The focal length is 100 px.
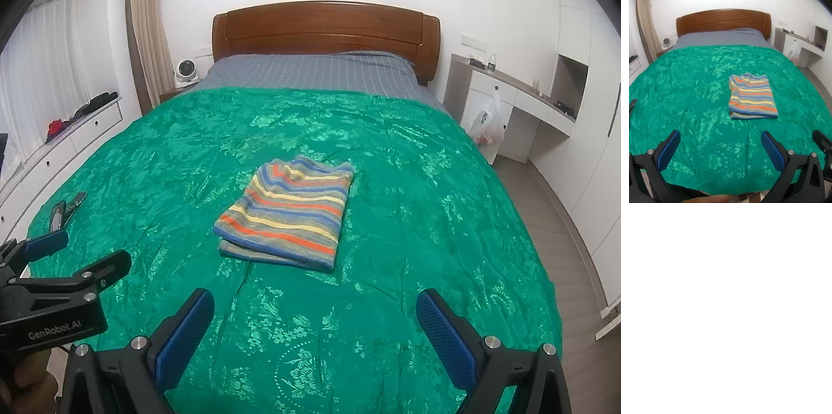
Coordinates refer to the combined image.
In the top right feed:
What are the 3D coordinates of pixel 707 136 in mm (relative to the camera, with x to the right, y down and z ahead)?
(-72, 115, 290)

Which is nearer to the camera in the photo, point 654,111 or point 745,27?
point 654,111

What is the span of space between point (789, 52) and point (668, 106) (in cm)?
186.8

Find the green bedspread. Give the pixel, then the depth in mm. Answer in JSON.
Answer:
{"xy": [693, 87], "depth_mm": 455}

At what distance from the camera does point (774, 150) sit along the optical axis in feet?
0.257

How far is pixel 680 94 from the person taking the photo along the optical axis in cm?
41.8

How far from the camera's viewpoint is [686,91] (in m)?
0.436

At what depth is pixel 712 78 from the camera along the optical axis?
1.668ft

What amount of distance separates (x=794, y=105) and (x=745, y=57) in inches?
21.65

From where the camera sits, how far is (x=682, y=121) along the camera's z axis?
1.056 ft

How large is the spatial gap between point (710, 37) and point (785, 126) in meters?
1.506

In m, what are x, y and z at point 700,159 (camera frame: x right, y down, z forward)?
(-0.086, 0.177, 0.243)

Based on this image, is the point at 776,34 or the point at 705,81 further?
the point at 776,34

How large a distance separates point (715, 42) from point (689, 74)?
0.908 meters

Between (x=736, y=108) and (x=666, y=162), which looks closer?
(x=666, y=162)

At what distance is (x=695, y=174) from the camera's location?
21.5 centimetres

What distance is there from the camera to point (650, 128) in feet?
0.913

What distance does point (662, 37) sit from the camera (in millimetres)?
1484
